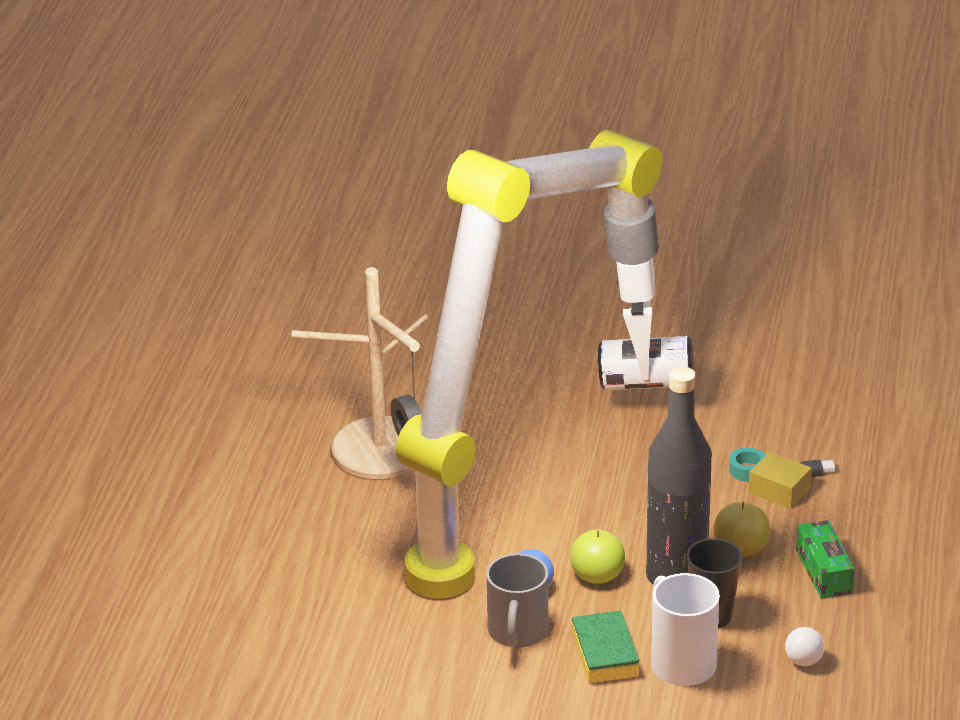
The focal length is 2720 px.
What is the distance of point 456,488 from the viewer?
10.747ft

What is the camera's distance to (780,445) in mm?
3578

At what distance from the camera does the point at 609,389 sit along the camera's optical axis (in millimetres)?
3586

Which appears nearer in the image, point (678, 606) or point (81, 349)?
point (678, 606)

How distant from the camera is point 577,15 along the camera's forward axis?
4.591m

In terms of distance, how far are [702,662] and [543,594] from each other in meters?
0.206

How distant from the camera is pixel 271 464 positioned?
356.6 cm

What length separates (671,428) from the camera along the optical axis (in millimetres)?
3221

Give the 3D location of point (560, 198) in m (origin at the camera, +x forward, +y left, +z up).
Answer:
(4.103, -0.122, 0.244)

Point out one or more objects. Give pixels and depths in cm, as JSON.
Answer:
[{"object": "can", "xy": [626, 366], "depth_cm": 355.8}, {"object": "block", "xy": [780, 480], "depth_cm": 345.9}]

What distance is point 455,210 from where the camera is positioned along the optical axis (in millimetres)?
4081

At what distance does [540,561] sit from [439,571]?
0.140m

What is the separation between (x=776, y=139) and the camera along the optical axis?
4.236 metres

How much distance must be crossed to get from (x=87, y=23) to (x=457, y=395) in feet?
5.424

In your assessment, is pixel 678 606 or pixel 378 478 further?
pixel 378 478

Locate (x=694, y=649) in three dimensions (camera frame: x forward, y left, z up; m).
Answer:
(3.162, -0.250, -0.337)

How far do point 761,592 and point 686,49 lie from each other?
1402mm

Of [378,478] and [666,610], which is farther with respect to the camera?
[378,478]
